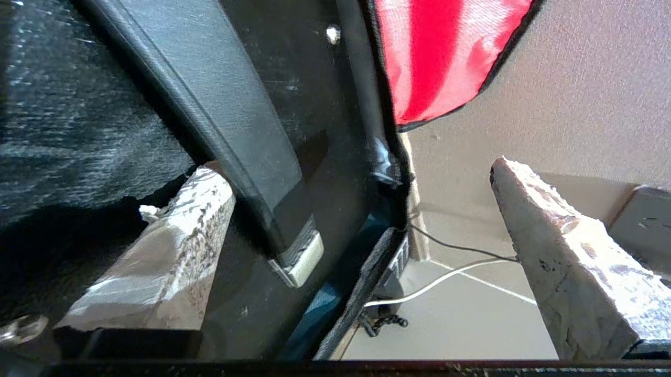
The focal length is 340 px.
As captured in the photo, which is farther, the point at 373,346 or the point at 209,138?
the point at 373,346

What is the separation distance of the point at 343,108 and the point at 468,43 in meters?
0.127

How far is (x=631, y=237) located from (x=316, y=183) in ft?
1.231

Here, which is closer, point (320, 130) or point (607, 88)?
point (320, 130)

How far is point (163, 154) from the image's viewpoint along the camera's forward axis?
0.116 meters

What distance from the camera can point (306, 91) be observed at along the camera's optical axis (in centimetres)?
16.5

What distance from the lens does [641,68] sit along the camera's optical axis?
237 millimetres

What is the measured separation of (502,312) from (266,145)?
656 mm

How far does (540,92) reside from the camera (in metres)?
0.293

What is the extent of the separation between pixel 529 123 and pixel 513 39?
3.77 inches

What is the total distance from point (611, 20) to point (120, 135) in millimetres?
294

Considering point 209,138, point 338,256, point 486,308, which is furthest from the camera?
point 486,308

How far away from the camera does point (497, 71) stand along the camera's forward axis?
290mm

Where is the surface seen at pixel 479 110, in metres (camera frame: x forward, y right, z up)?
(0.345, 0.143, 0.082)

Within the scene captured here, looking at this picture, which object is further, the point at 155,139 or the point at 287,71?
the point at 287,71

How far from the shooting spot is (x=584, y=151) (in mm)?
317

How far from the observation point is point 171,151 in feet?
0.385

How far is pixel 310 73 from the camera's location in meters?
0.165

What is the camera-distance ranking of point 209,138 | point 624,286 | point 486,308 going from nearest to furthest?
1. point 624,286
2. point 209,138
3. point 486,308

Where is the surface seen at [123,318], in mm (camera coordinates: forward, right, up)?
(64, -41, -24)

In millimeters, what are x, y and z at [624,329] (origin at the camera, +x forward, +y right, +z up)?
(64, 55, -26)

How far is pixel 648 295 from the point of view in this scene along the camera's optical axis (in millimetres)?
69

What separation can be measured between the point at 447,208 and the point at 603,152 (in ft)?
0.821
